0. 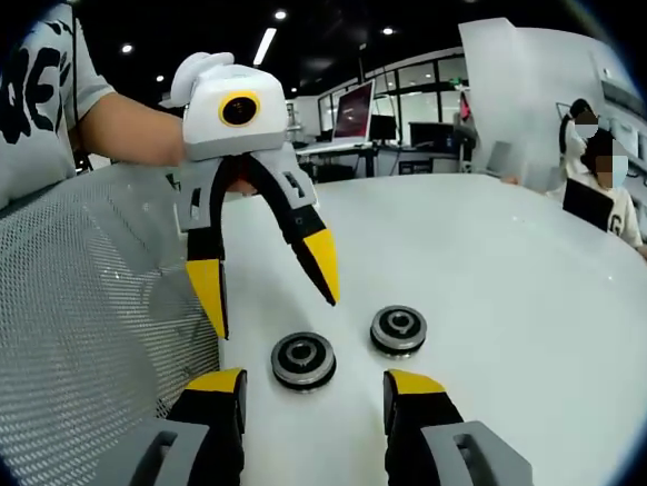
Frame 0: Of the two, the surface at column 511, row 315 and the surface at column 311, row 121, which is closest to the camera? The surface at column 511, row 315
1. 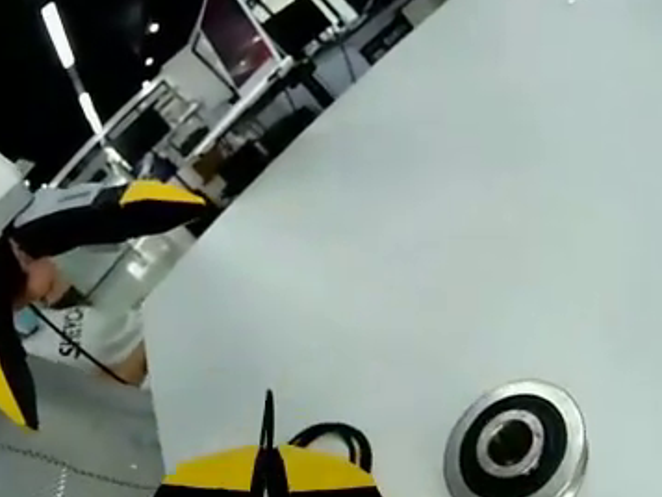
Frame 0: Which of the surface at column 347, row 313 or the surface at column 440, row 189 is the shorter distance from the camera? The surface at column 347, row 313
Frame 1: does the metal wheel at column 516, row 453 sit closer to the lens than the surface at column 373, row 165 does Yes
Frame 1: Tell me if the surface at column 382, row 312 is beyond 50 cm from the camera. No
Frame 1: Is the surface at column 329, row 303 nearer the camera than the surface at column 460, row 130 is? Yes
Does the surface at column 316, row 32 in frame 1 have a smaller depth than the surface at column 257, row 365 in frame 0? No
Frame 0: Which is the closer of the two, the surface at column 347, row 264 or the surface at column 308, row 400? The surface at column 308, row 400
